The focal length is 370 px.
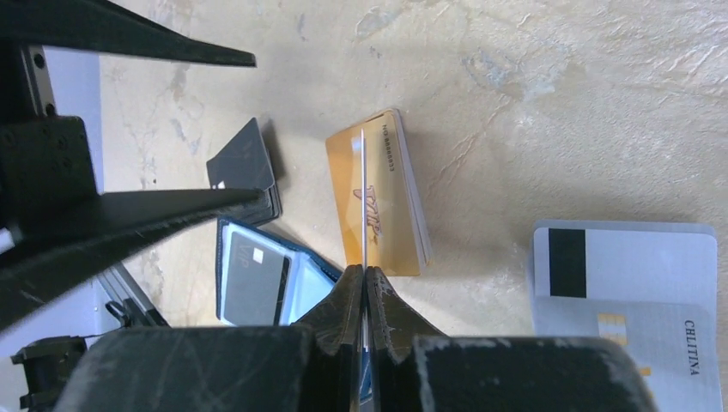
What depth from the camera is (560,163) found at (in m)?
0.151

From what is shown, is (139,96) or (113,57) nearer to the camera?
(139,96)

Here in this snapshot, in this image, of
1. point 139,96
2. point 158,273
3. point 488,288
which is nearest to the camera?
point 488,288

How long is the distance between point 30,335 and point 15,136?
0.749 metres

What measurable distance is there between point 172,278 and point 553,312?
43.8 centimetres

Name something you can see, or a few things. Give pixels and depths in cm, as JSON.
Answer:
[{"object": "gold card", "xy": [364, 190], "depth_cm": 19.9}, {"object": "silver-grey cards", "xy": [653, 267], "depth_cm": 12.2}, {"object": "black card", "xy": [242, 158], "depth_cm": 29.1}]

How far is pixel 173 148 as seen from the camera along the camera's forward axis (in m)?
0.404

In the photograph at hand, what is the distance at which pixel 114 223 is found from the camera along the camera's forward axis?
0.144m

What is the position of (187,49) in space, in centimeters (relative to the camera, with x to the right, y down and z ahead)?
(-7.0, -6.2, 14.1)

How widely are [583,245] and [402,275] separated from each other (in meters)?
0.094

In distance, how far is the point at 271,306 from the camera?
0.284 m

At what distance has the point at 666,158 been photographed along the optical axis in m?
0.129

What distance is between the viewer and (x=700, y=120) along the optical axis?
122 millimetres

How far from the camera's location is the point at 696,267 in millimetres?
115

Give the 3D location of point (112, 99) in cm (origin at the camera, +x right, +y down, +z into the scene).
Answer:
(-36.8, -15.9, 52.6)

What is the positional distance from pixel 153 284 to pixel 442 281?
0.456 m

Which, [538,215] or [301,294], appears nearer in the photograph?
[538,215]

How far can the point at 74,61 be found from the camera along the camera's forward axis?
58.0 cm
